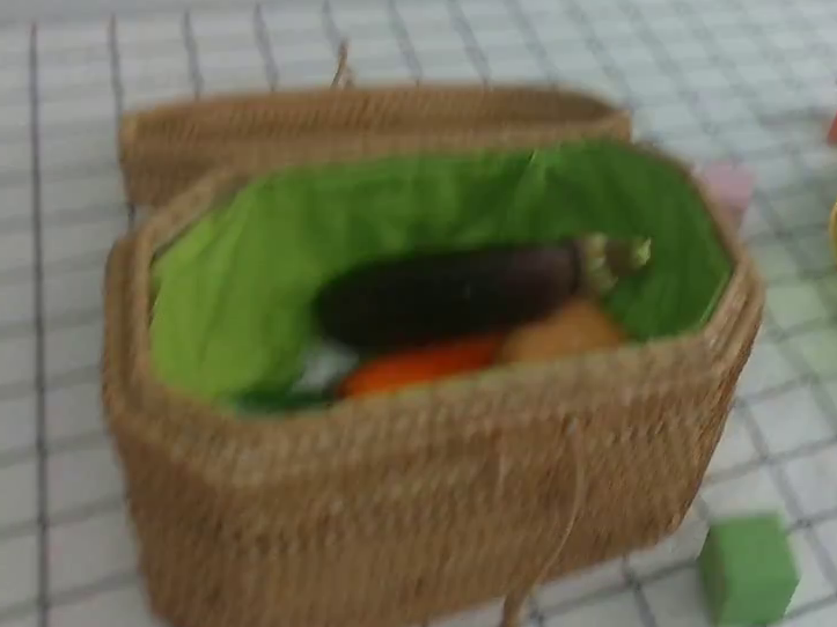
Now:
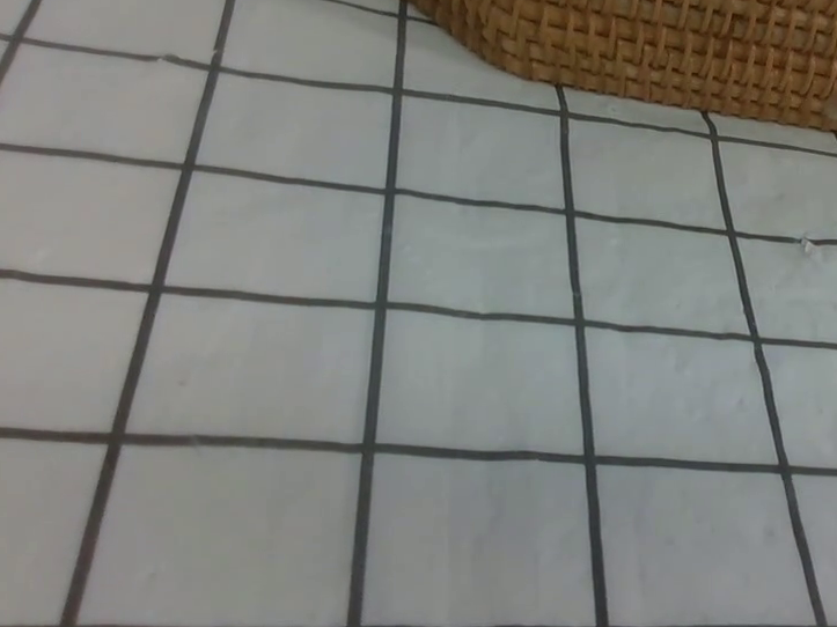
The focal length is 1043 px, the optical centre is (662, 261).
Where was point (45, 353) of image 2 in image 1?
out of view
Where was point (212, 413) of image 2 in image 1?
out of view
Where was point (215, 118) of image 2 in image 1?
out of view
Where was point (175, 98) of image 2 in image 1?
out of view
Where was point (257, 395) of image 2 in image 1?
out of view
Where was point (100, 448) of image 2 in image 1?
out of view
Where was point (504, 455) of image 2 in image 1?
out of view
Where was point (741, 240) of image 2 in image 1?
out of view
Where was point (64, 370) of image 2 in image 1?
out of view
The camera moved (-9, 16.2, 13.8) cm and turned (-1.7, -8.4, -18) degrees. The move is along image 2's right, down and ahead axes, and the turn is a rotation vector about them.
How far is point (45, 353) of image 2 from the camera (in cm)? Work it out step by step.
Match in image 1: out of view, so can't triangulate
Estimated depth ~ 21.2 cm
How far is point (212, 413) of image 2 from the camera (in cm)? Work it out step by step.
Match in image 1: out of view, so can't triangulate
Estimated depth ~ 21.3 cm
